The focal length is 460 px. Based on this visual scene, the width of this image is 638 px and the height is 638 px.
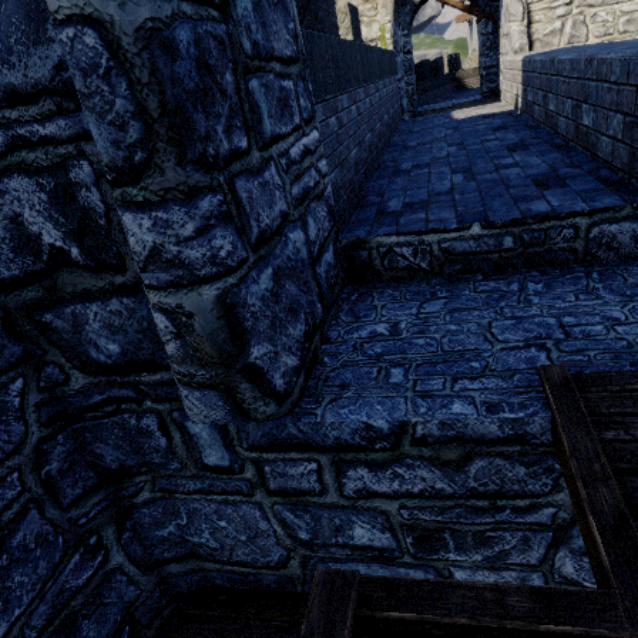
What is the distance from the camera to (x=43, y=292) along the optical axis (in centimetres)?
268

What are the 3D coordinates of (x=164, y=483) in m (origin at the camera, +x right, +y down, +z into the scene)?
(-1.11, 1.20, 3.35)

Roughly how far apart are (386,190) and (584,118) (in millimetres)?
2392

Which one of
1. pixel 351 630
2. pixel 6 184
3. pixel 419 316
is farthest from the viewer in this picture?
pixel 419 316

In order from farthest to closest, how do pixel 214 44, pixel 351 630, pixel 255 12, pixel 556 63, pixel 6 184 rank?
pixel 556 63 > pixel 255 12 > pixel 6 184 > pixel 214 44 > pixel 351 630

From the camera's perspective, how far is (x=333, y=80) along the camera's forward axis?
15.4 ft

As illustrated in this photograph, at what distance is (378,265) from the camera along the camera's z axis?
4201 millimetres

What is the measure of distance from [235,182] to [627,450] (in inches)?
88.1

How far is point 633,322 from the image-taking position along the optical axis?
2.91 meters

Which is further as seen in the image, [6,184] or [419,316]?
[419,316]

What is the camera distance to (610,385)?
7.96 ft

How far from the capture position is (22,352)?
2.79 m

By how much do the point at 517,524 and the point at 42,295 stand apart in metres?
3.17

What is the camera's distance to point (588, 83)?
4.93m

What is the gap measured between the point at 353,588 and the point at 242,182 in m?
1.89

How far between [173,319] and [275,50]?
1908mm

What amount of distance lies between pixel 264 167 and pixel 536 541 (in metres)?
2.85

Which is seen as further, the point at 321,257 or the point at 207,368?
the point at 321,257

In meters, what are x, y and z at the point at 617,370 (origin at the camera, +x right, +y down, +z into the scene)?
(1.73, 0.30, 2.55)

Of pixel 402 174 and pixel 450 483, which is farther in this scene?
pixel 402 174

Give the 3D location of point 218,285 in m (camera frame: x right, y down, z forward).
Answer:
(-0.46, -0.15, 2.16)

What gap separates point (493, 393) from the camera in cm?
261

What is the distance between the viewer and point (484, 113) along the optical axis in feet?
34.6
